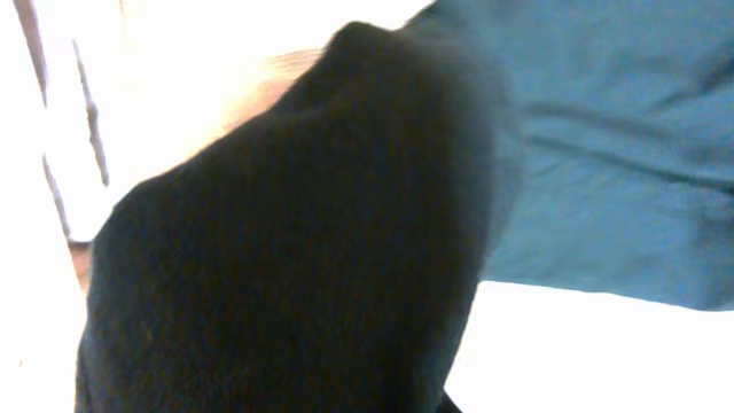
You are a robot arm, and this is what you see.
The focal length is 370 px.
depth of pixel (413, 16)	7 in.
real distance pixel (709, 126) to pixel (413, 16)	6 in.
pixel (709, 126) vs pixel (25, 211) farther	Pixel (709, 126).
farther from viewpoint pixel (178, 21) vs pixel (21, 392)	Pixel (21, 392).
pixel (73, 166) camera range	7 in.
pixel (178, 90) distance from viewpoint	8 in.
